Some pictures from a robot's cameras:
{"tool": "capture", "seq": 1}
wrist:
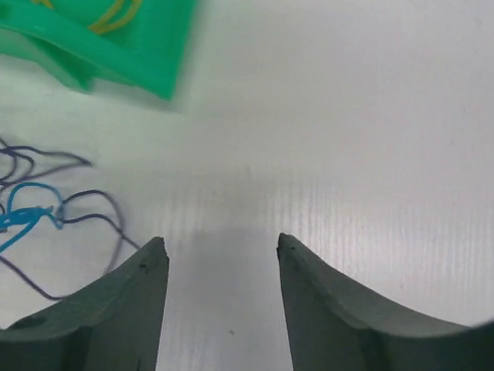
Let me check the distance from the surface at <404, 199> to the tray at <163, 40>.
Around 14.4 centimetres
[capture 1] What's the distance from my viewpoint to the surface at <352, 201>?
Around 20.9 centimetres
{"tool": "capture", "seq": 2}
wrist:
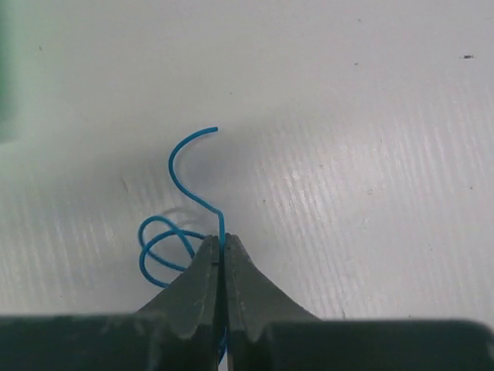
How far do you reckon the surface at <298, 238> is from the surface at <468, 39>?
Around 10.9 centimetres
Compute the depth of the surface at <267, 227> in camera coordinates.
Around 16.5 centimetres
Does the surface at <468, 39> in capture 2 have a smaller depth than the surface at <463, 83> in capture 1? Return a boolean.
True
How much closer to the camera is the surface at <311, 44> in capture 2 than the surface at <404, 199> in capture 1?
4.2 centimetres
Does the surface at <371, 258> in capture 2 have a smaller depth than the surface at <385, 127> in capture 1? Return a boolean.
True
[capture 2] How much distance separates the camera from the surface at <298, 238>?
Around 16.6 centimetres
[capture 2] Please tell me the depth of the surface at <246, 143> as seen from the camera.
Around 16.6 centimetres
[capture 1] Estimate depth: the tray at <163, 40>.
Around 18.1 centimetres
